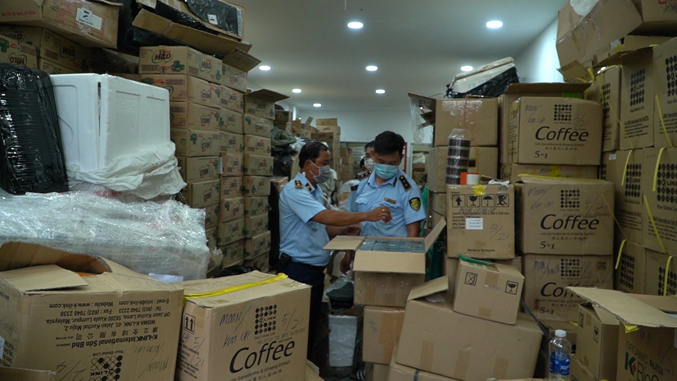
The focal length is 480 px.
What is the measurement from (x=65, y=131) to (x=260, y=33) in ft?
12.1

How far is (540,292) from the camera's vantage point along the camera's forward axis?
2.08 metres

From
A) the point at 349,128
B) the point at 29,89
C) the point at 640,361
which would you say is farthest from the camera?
the point at 349,128

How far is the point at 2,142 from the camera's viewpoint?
1.69 metres

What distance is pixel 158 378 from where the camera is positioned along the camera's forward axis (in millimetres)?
1268

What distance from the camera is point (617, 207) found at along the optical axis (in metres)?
2.07

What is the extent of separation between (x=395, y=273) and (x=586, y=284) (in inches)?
32.1

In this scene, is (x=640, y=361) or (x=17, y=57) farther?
(x=17, y=57)

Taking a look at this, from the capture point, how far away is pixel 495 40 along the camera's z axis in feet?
17.3

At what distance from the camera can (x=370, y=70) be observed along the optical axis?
7.17m

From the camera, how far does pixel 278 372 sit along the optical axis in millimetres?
1433

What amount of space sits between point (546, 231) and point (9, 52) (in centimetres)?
241

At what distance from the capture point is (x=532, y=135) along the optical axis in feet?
7.26

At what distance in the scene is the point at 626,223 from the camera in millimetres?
2002

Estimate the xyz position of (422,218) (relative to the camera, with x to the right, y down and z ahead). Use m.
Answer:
(0.49, 0.17, 2.81)

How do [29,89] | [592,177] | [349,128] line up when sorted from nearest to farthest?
[29,89]
[592,177]
[349,128]

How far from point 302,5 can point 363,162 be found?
298 cm

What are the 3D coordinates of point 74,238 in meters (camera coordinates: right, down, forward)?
(-0.78, 0.14, 1.42)

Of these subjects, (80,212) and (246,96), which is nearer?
(80,212)

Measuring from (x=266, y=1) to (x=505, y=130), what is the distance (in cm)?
264

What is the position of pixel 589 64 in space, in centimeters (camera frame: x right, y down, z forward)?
(123, -62, 236)

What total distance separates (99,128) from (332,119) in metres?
7.53

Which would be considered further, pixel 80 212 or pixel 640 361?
pixel 80 212
